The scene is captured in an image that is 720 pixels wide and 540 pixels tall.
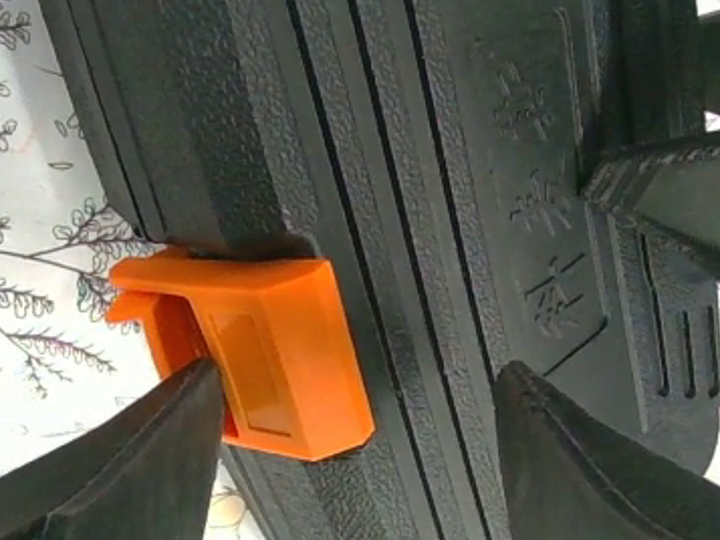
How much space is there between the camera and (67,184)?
0.17 metres

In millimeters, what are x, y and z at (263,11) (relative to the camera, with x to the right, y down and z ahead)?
(-15, -39, 119)

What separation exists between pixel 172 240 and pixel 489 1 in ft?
0.24

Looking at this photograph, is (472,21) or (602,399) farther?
(602,399)

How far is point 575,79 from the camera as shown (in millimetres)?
166

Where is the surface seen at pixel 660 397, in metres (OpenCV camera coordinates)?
(0.082, 0.035, 0.211)

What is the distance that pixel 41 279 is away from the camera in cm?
17.3

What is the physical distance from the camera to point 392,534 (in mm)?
162

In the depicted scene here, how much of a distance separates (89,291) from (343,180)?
0.256 ft

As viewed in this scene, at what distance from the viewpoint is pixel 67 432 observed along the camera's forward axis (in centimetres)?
18.4

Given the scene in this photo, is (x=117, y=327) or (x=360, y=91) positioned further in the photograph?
(x=117, y=327)

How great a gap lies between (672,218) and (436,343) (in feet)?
0.21

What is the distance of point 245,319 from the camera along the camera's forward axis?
13.2cm

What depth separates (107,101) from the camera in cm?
14.5

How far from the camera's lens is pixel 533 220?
0.17 meters

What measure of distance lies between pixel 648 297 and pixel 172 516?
0.448 feet

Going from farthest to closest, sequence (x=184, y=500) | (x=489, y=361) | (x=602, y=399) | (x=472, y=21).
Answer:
(x=602, y=399), (x=489, y=361), (x=472, y=21), (x=184, y=500)

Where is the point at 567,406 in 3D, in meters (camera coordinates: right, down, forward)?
(0.031, 0.020, 0.116)

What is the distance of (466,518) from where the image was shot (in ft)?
0.57

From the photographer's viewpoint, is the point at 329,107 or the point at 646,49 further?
the point at 646,49

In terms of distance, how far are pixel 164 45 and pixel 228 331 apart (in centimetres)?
4.8

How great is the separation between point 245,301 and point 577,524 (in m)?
0.06

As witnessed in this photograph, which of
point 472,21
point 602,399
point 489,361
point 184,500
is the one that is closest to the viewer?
point 184,500
